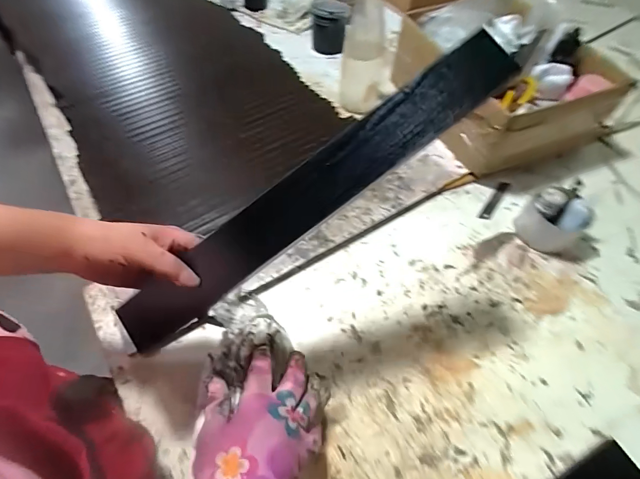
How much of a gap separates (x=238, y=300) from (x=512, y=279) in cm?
38.2

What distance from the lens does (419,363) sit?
1.436 ft

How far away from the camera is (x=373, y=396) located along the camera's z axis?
412 mm

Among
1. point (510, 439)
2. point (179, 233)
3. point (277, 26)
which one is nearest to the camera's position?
point (179, 233)

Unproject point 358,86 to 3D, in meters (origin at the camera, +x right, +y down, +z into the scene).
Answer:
(0.070, -0.281, 0.657)

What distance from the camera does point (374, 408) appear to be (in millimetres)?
404

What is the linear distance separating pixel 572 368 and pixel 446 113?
14.66 inches

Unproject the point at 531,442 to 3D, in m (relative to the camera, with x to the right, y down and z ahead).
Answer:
(0.231, 0.223, 0.391)

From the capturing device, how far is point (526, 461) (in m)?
0.382

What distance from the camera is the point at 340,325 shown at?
461 mm

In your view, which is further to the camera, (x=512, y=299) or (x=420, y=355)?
(x=512, y=299)

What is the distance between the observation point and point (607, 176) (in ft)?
2.032

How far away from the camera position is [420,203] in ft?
1.897

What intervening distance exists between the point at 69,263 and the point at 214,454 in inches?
8.00

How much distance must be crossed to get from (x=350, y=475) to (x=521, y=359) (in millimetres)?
251

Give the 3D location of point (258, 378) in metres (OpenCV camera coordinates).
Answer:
(-0.057, 0.128, 0.329)

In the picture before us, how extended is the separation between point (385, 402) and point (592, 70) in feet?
2.099

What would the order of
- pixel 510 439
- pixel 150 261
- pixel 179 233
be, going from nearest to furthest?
1. pixel 150 261
2. pixel 179 233
3. pixel 510 439

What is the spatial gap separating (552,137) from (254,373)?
58.1 cm

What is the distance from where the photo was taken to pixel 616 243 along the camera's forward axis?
1.781 feet

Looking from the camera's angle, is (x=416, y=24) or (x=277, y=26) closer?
(x=416, y=24)

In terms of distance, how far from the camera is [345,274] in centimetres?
50.4

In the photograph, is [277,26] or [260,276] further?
[277,26]
